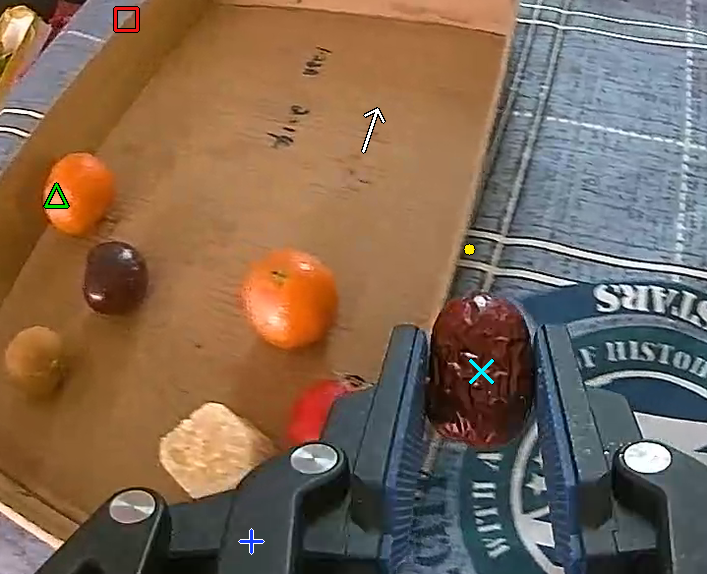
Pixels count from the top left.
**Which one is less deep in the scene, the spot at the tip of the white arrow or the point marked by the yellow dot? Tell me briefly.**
The point marked by the yellow dot is nearer the lens.

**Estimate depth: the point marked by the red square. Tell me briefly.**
Approximately 29.6 cm.

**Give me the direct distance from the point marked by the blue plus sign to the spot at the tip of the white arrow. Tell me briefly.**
Just about 23.8 cm.

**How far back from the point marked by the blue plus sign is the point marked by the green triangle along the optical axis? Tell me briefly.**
By about 17.5 cm.

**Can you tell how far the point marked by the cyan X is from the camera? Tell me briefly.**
It's 11.3 cm away.

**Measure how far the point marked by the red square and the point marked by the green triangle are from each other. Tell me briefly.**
I get 11.6 cm.

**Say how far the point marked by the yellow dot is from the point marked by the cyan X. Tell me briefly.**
I get 13.0 cm.

